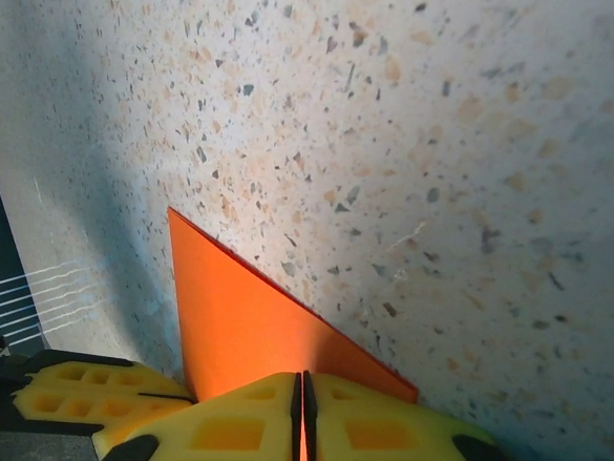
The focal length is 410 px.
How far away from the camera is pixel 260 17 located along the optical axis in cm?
7.8

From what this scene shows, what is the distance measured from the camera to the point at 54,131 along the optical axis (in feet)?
0.742

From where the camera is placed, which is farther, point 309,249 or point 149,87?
point 149,87

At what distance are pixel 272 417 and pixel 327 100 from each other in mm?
54

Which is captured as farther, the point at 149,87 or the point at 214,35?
the point at 149,87

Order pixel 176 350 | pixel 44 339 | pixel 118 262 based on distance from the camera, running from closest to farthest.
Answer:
pixel 176 350
pixel 118 262
pixel 44 339

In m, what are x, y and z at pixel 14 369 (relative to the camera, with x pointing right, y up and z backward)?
(-0.116, -0.055, -0.157)

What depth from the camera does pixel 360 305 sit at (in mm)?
78

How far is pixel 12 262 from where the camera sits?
61.9cm

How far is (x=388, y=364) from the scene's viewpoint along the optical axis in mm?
76

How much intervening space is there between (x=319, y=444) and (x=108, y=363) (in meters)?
0.147

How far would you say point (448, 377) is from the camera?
0.067 m

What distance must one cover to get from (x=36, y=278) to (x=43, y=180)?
0.286 meters

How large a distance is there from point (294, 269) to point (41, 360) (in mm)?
140

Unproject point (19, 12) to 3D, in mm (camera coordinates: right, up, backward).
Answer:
(-152, 115, -213)

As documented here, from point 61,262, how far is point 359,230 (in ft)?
1.084

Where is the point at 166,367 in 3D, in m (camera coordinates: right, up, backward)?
(-0.064, -0.063, -0.185)

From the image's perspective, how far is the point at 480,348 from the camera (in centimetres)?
6.1

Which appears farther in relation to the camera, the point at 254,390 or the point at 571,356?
the point at 254,390

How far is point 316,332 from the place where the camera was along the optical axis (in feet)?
0.295

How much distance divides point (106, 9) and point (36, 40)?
0.108m

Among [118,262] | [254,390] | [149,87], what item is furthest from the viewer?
[118,262]

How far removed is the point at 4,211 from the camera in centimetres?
59.1
